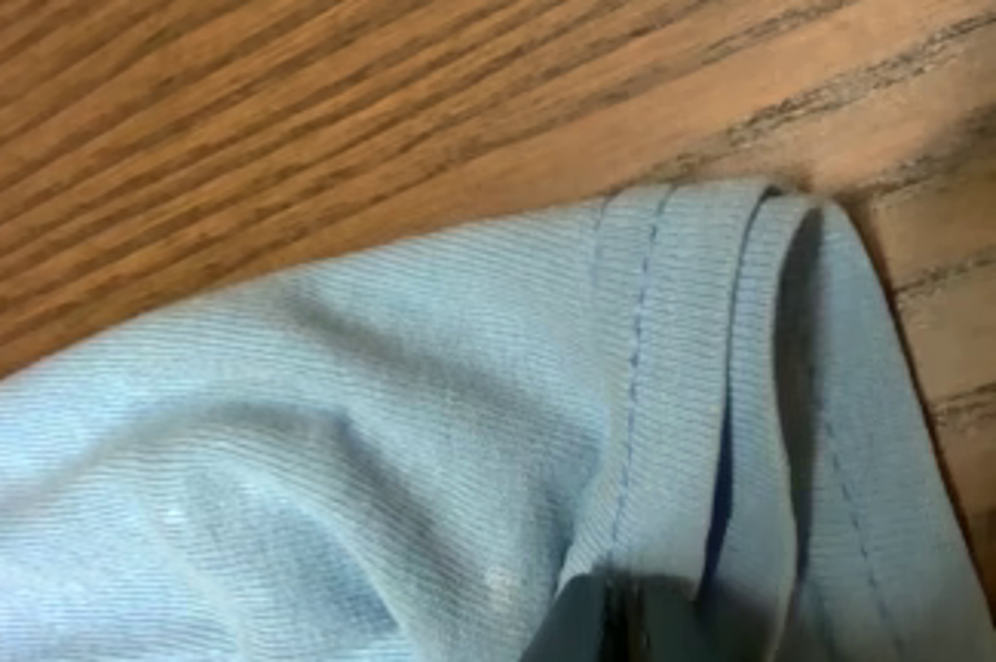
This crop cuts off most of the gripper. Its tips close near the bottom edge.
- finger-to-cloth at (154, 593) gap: 6.4 cm.
